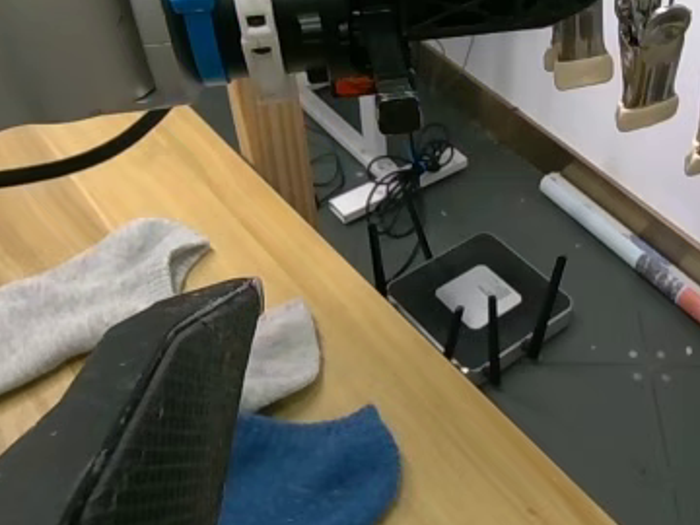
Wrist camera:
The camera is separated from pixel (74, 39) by 23 centimeters.
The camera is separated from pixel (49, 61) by 23 centimeters.
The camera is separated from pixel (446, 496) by 36 centimeters.
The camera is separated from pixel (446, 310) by 111 centimeters.
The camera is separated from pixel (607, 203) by 126 centimeters.
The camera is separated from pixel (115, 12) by 23 centimeters.
